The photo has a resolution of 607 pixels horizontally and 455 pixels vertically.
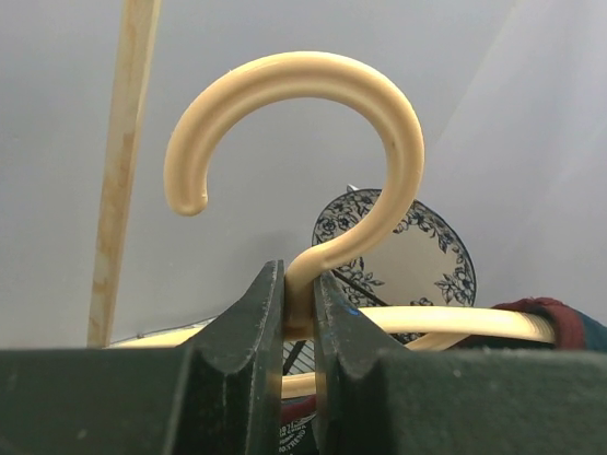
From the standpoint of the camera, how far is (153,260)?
0.637 m

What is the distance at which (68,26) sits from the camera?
0.396 m

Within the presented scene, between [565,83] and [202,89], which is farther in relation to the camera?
[565,83]

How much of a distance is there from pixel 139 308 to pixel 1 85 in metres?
0.390

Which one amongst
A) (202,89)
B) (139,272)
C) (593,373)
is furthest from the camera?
(139,272)

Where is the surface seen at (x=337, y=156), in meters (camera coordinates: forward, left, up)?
(0.741, -0.059, 0.122)

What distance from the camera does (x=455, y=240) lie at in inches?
18.59

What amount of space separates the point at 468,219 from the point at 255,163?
1.523ft

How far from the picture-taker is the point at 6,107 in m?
0.406

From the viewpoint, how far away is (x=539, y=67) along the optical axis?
716mm

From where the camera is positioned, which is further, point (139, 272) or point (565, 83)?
point (565, 83)

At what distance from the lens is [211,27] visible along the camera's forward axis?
0.478m

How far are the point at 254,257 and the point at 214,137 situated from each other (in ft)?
2.254

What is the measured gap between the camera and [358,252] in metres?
0.127

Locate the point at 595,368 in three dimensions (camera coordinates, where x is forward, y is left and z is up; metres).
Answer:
(0.034, -0.023, -0.011)

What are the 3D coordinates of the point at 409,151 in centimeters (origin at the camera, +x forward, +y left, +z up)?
(10.8, -2.7, 1.9)

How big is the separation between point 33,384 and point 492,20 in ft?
2.860

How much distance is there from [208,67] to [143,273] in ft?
1.047

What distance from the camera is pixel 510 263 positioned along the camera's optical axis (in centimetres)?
80.5

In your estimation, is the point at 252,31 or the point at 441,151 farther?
the point at 441,151

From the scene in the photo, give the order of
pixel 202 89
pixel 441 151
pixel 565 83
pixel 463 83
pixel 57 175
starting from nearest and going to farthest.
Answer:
pixel 57 175
pixel 202 89
pixel 565 83
pixel 463 83
pixel 441 151

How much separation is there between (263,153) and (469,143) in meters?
0.435

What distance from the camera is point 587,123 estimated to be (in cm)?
67.3
